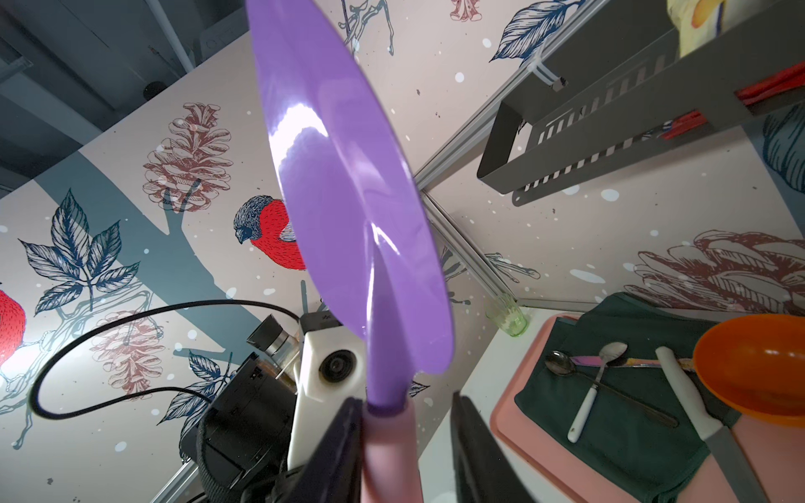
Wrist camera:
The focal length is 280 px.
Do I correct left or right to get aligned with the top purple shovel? left
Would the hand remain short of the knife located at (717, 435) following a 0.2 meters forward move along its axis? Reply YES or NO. NO
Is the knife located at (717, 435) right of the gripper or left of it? right
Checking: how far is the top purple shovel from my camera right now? 0.070 meters
